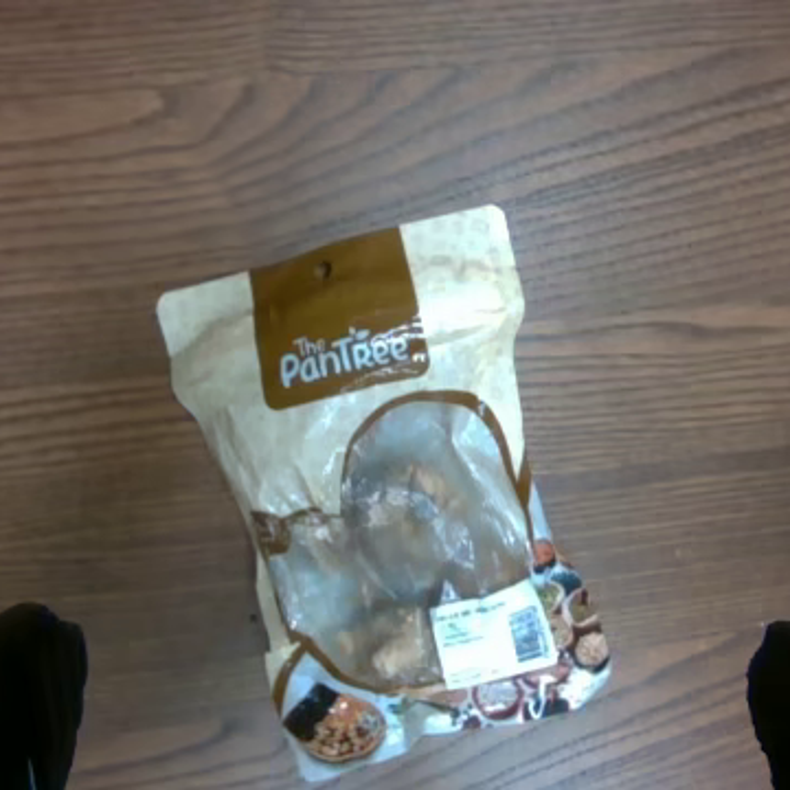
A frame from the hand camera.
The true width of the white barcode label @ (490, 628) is 5 cm.
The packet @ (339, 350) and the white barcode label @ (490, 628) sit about 13 cm from each other.
